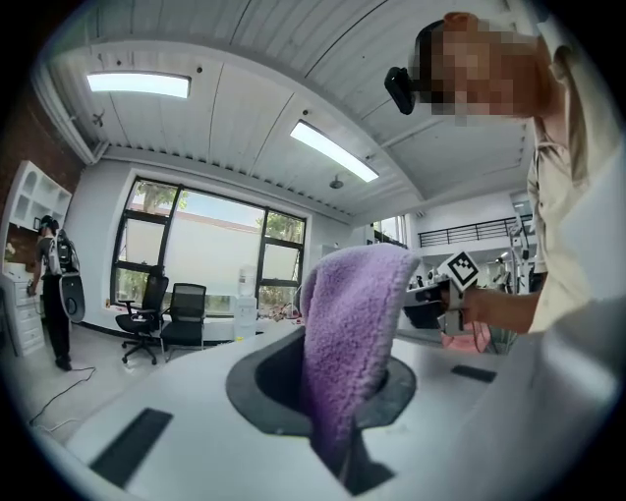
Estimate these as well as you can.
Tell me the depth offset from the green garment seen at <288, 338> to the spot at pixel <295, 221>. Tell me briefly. I don't see any green garment in this image.
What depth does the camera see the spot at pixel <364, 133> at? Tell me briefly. The depth of the spot at pixel <364, 133> is 1.3 m.
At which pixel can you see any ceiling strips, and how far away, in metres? <332, 150>, 1.4 m
